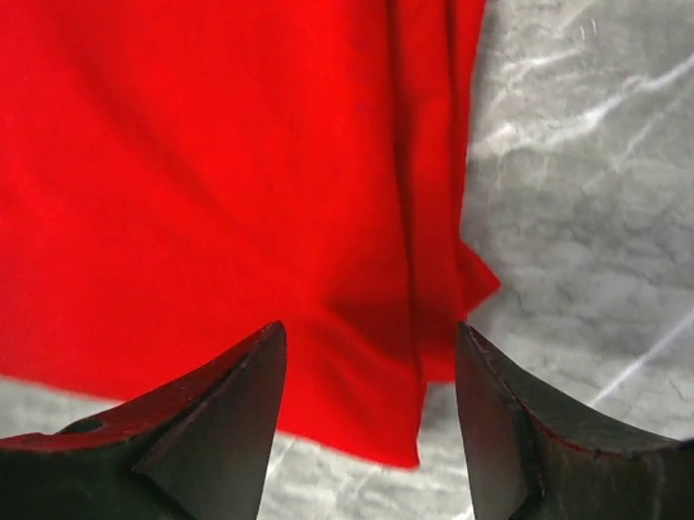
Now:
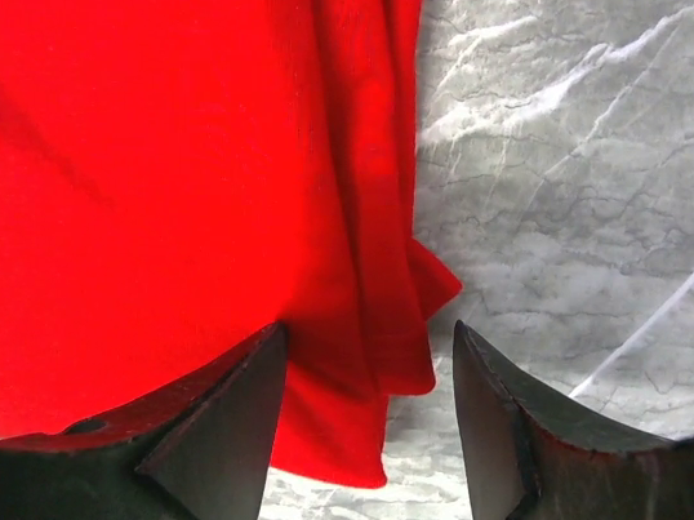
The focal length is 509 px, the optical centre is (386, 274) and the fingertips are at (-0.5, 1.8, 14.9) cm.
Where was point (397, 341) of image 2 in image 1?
[441, 333]
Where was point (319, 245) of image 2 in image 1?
[377, 243]
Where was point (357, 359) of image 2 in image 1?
[402, 346]
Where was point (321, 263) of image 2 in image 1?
[378, 260]
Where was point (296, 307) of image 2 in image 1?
[352, 298]
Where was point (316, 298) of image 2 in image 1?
[371, 291]
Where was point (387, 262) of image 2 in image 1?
[434, 259]
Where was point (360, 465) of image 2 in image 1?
[397, 449]
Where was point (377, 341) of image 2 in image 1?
[422, 332]
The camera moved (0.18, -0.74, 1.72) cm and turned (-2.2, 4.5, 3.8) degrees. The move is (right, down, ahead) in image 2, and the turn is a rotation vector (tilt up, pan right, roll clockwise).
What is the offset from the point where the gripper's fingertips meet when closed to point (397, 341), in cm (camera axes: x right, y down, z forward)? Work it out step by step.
In image 1: (441, 333)
Lens distortion: small
Corrected for the turn = (441, 333) rotated by (2.2, -4.5, -3.8) degrees = (404, 311)
Shift in y = 311 − 341 = -30 px
Pixels from centre = 311 − 274 = 37 px
Depth = (focal length × move down − pixels from centre × move ahead) ÷ shift = (509 × (-0.74) − 37 × 1.72) ÷ (-30) = (-376.66 − 63.64) ÷ (-30) = -440.3 ÷ (-30) = 14.7 cm
Right of the camera = (x − centre x) × depth ÷ focal length = (397 − 386) × 14.7 ÷ 509 = 0.3 cm
Down from the camera = (y − centre y) × depth ÷ focal length = (341 − 274) × 14.7 ÷ 509 = 1.9 cm
From the fingertips = (right, down, depth) − fingertips = (0.3, 1.9, 14.7) − (-0.5, 1.8, 14.9) = (0.8, 0.1, -0.2) cm
Between the fingers? yes
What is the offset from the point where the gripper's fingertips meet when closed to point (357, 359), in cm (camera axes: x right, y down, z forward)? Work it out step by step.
In image 1: (402, 346)
Lens distortion: small
Corrected for the turn = (402, 346) rotated by (2.2, -4.5, -3.8) degrees = (366, 326)
Shift in y = 326 − 359 = -33 px
Pixels from centre = 326 − 274 = 52 px
Depth = (focal length × move down − pixels from centre × move ahead) ÷ shift = (509 × (-0.74) − 52 × 1.72) ÷ (-33) = (-376.66 − 89.44) ÷ (-33) = -466.1 ÷ (-33) = 14.1 cm
Right of the camera = (x − centre x) × depth ÷ focal length = (357 − 386) × 14.1 ÷ 509 = -0.8 cm
Down from the camera = (y − centre y) × depth ÷ focal length = (359 − 274) × 14.1 ÷ 509 = 2.4 cm
From the fingertips = (right, down, depth) − fingertips = (-0.8, 2.4, 14.1) − (-0.5, 1.8, 14.9) = (-0.3, 0.6, -0.8) cm
Between the fingers? yes
